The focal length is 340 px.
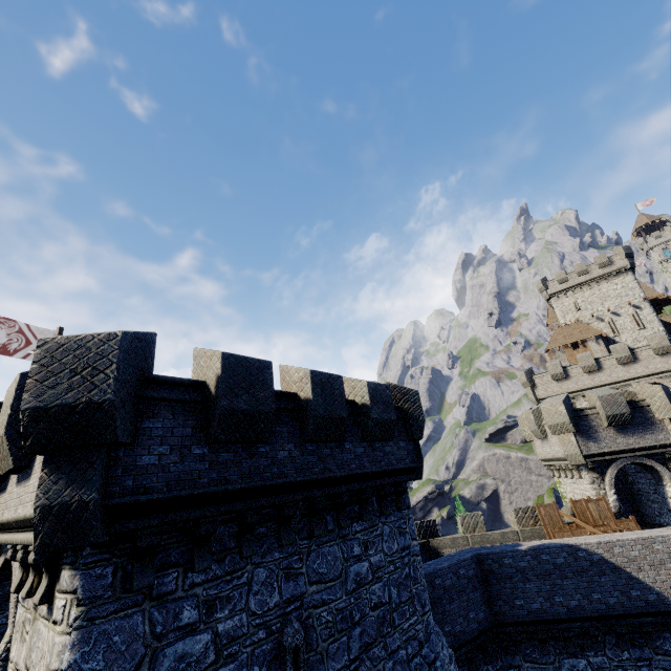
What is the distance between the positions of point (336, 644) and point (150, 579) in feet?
16.0

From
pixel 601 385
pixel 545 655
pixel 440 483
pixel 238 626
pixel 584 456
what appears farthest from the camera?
pixel 440 483

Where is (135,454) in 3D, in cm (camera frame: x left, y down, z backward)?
(334, 199, -562)

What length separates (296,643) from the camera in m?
6.89

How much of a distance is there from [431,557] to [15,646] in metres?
18.3

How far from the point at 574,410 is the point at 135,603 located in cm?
2307

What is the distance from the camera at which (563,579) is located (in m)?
14.3

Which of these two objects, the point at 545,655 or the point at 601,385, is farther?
the point at 601,385

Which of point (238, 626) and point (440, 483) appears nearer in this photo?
point (238, 626)

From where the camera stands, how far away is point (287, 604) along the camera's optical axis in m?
7.16

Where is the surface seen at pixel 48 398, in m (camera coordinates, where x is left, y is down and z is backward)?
(4.38, 0.97, -5.12)

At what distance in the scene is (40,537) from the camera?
4797 millimetres

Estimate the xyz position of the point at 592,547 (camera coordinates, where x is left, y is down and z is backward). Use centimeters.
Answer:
(-1112, 918, -1450)

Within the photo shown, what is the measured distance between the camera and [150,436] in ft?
19.3

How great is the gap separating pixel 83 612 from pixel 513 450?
276 ft

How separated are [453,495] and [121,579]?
85.3 metres

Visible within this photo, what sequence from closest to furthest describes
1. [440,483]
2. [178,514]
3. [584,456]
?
[178,514] → [584,456] → [440,483]

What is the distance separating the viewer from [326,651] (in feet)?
24.4

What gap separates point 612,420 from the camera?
63.4ft

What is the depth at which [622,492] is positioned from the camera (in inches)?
862

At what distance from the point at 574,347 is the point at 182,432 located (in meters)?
55.5

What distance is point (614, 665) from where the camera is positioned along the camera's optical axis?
13430 millimetres

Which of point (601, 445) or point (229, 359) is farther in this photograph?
point (601, 445)
